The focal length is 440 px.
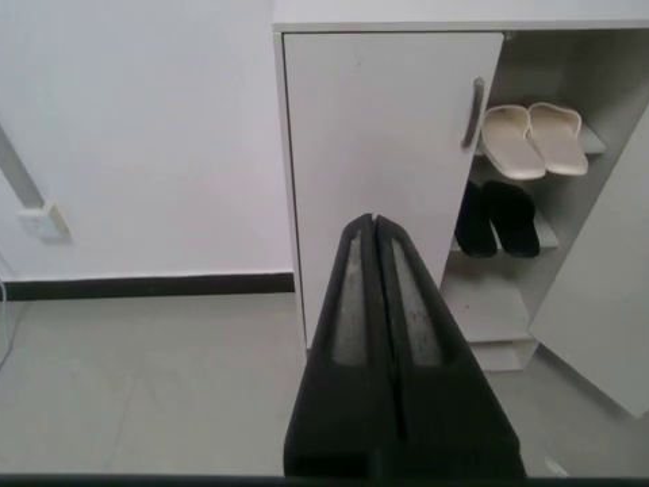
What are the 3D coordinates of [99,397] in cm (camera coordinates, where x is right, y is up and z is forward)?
(-52.6, -35.9, 104.3)

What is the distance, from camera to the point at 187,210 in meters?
1.045

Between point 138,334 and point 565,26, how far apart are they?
1.112 m

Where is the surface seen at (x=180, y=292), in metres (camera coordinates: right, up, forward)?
(-0.392, -0.135, 1.219)

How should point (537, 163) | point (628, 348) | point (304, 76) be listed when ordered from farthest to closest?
point (628, 348) → point (537, 163) → point (304, 76)

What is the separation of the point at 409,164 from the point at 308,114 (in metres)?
0.160

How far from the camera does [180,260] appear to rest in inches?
45.46

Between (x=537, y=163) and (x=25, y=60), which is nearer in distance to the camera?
(x=537, y=163)

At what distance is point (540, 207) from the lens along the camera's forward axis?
3.066ft

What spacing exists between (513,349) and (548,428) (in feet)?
0.617

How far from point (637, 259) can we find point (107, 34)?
974 mm

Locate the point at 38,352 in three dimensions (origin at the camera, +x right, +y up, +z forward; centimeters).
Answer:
(-72.0, -27.4, 112.9)

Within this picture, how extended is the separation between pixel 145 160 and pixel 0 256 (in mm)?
514

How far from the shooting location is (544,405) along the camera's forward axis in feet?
3.340

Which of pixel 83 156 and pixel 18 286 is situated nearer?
pixel 83 156

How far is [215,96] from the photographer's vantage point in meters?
0.857

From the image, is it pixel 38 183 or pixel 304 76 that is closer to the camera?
pixel 304 76

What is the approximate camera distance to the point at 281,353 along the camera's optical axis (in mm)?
1108

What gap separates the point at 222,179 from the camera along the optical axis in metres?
0.986

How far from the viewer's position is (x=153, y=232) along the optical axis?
3.559 feet

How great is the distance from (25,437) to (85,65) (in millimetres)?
801

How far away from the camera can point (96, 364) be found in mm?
1102

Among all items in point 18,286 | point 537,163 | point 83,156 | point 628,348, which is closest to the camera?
point 537,163
